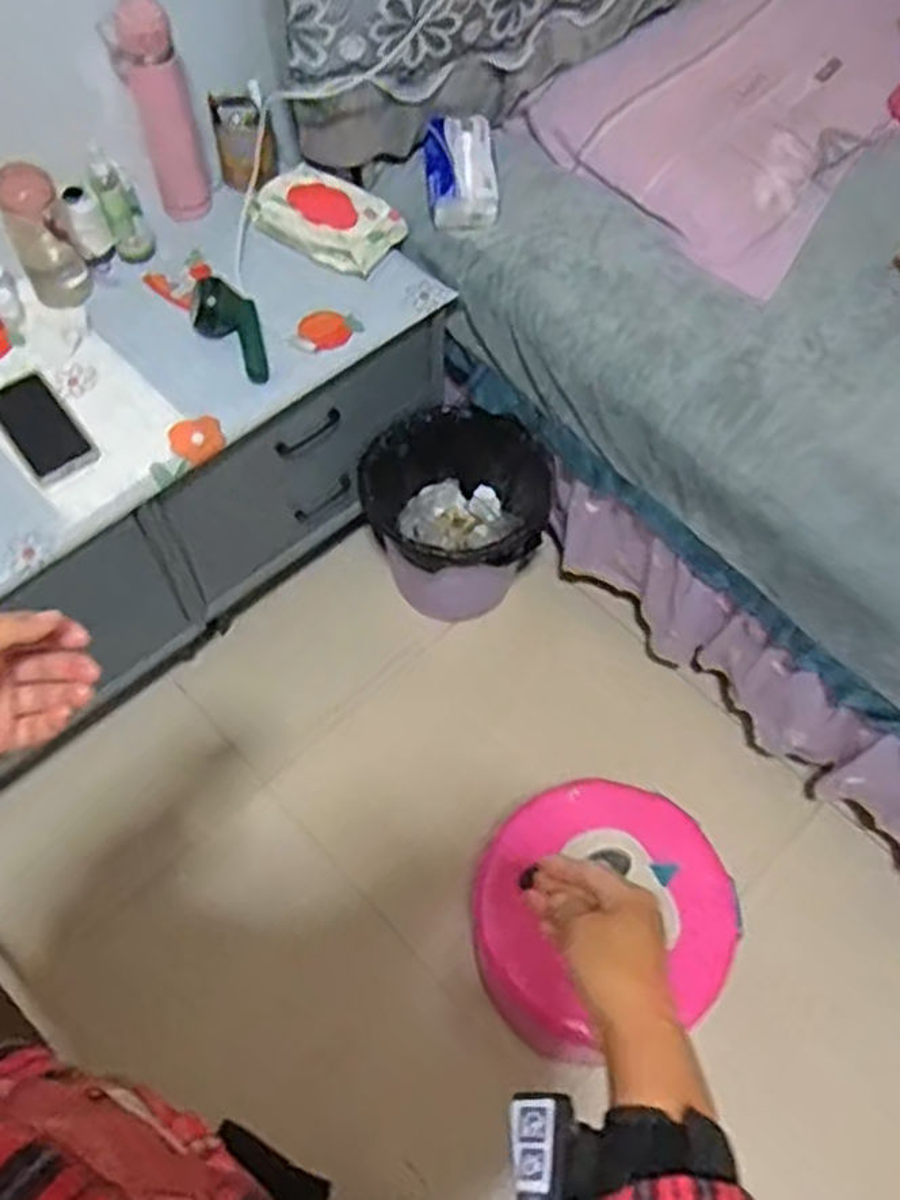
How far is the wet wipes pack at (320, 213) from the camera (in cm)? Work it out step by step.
Edge pixels: (263, 185), (390, 251)
True size ≈ 19.9 cm
Apparent size = √((390 − 263)² + (251 − 185)²) = 143 px
Focal length ≈ 920 px
Depth = focal length × true size / apparent size = 920 × 19.9 / 143 = 128.0 cm
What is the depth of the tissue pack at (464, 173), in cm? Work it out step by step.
Edge pixels: (450, 116), (466, 230)
True size ≈ 16.0 cm
Apparent size = √((466 − 450)² + (230 − 116)²) = 115 px
Depth = focal length × true size / apparent size = 920 × 16.0 / 115 = 128.0 cm
